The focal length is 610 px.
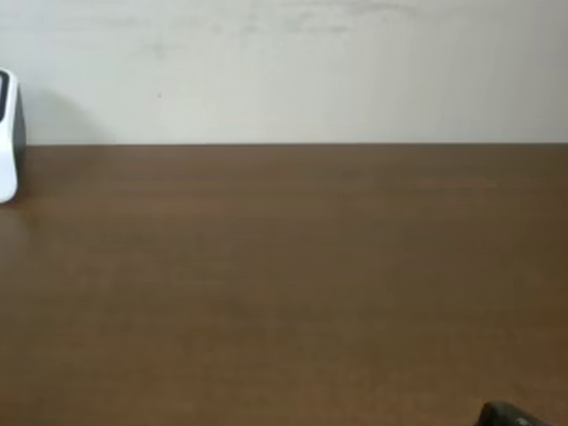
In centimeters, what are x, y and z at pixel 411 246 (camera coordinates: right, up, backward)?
(9.0, -2.5, -47.3)

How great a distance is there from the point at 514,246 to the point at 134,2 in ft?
1.253

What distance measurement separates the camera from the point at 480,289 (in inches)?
16.92

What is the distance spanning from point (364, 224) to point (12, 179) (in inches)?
11.63

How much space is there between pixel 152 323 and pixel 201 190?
18.4 centimetres

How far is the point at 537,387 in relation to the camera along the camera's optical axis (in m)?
0.353

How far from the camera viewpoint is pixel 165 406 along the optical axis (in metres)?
0.319

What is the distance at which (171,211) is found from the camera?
50.4 cm

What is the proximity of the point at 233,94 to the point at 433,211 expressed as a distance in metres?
0.220

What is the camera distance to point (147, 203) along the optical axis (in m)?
0.512

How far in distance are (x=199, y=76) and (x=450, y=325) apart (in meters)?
0.336

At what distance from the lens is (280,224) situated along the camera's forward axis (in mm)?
492

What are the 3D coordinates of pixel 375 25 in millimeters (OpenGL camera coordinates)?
(80, 171, -577)

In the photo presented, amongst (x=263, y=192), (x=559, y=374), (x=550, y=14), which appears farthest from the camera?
(x=550, y=14)

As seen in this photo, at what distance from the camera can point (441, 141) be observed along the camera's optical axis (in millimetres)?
641

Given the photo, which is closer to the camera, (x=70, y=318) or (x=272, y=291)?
(x=70, y=318)

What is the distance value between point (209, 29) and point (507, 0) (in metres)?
0.263

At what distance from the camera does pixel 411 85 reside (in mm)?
609

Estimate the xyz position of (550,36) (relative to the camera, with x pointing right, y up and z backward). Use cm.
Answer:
(23.3, 15.8, -59.3)

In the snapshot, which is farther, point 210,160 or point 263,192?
point 210,160

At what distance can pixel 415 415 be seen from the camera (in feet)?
1.080

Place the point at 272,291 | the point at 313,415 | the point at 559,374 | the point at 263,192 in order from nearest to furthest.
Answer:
the point at 313,415, the point at 559,374, the point at 272,291, the point at 263,192
